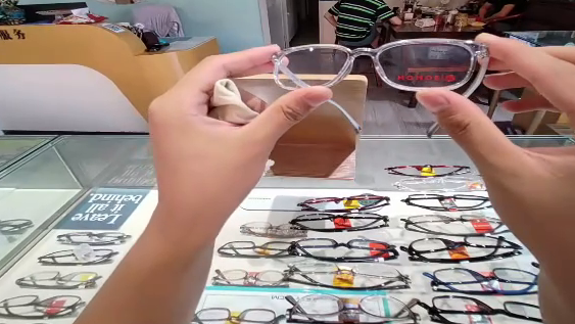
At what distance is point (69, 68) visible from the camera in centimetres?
186.0

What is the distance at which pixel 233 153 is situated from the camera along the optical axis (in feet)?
0.60

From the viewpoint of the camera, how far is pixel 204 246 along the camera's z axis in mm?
216

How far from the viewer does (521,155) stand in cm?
14.3

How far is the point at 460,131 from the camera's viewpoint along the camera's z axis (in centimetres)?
15.2

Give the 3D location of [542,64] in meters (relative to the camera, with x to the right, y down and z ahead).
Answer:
(0.115, -0.056, 0.130)

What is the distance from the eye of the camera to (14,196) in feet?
3.12

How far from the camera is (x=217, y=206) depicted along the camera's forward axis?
0.20 meters

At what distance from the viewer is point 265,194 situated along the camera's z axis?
84.6 centimetres

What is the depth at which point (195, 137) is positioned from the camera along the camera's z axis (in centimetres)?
18.0
